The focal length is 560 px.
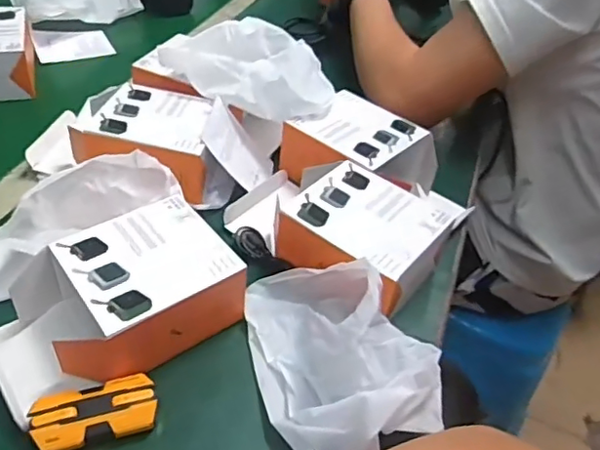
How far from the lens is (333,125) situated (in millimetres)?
549

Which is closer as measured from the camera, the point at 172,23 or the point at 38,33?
the point at 38,33

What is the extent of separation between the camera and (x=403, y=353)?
413mm

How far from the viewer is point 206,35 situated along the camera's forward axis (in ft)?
1.828

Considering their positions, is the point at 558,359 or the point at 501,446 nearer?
the point at 501,446

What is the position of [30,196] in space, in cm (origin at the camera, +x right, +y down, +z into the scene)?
(-21.0, -2.2, 42.6)

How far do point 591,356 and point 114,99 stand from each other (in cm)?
135.3

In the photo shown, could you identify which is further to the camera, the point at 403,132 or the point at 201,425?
the point at 403,132

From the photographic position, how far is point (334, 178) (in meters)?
0.489

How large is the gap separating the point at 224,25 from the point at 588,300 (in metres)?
1.350

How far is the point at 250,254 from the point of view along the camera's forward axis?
0.491m

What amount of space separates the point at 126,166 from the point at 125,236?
0.071 metres

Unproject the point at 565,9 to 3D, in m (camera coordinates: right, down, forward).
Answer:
(0.263, -0.215, 0.579)

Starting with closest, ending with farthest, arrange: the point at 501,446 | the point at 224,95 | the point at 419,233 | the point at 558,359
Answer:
the point at 501,446, the point at 419,233, the point at 224,95, the point at 558,359

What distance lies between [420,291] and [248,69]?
0.274 meters

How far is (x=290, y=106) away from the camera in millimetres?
550

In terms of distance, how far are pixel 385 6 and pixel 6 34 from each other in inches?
18.38

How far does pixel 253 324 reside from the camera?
434mm

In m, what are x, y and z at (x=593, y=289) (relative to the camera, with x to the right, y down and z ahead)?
(0.775, 0.171, 1.540)

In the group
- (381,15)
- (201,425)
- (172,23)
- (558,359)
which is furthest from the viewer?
(558,359)

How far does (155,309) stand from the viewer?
370 mm

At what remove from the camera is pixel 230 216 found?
52.0 centimetres

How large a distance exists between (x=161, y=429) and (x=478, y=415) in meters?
0.684
